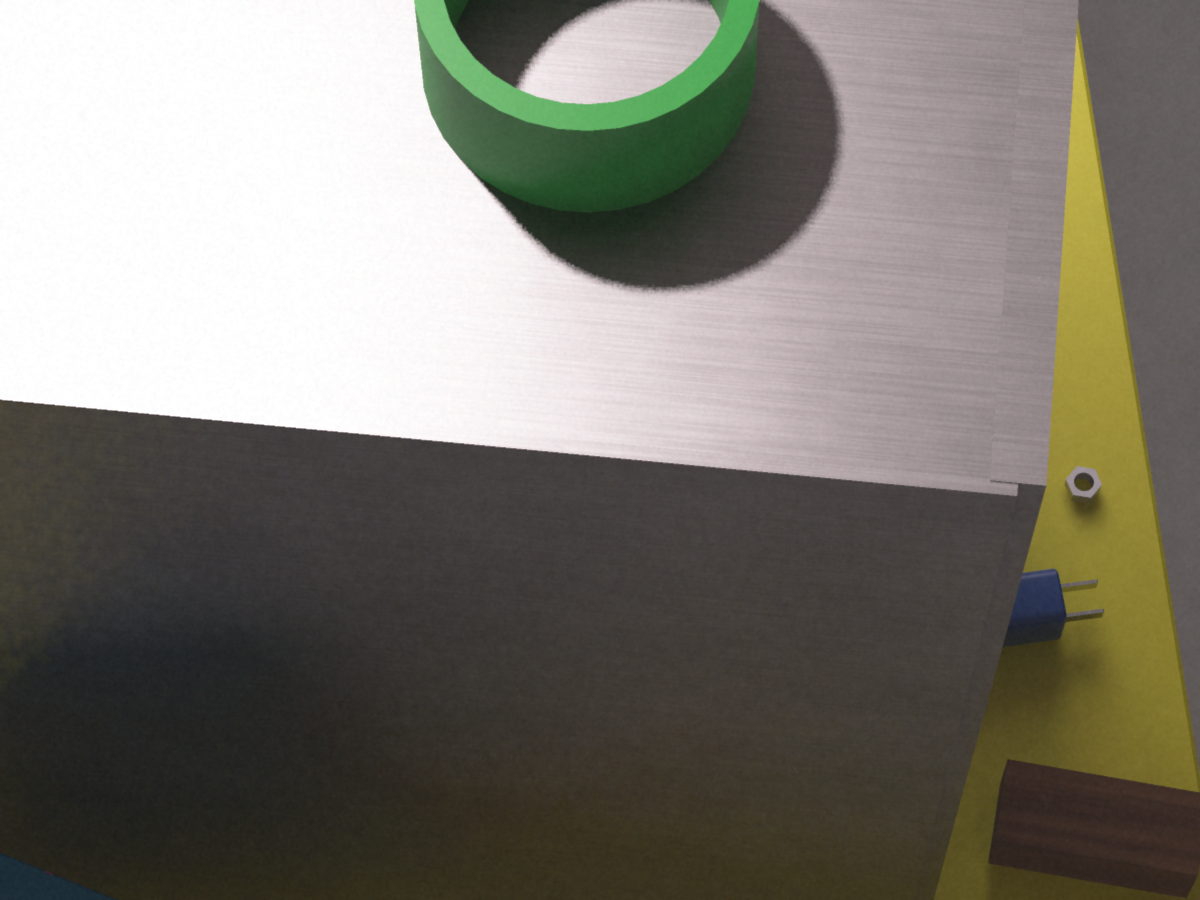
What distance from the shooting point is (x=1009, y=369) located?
39.64 inches

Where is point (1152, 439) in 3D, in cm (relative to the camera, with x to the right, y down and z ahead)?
(33.5, -0.6, 232.2)

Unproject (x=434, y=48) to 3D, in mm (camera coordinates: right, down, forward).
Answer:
(-43, -104, 991)

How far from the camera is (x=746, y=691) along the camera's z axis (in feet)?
3.813

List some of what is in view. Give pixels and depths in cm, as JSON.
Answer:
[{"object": "nut", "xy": [1086, 475], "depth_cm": 157.2}]

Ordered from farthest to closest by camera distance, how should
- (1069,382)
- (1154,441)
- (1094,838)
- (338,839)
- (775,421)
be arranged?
(1154,441), (1069,382), (1094,838), (338,839), (775,421)

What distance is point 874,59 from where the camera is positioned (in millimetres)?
1043

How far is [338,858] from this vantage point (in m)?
1.383

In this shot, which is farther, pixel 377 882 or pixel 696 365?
pixel 377 882

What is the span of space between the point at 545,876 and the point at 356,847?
69mm

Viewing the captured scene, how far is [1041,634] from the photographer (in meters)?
1.537

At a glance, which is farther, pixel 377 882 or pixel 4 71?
pixel 377 882

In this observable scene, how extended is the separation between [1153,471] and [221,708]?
1.176 metres

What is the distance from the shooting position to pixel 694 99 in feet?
3.235

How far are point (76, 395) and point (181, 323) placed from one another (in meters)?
0.034

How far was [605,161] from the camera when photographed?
998mm

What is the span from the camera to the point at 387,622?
113.8 centimetres

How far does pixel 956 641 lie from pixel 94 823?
0.402 m
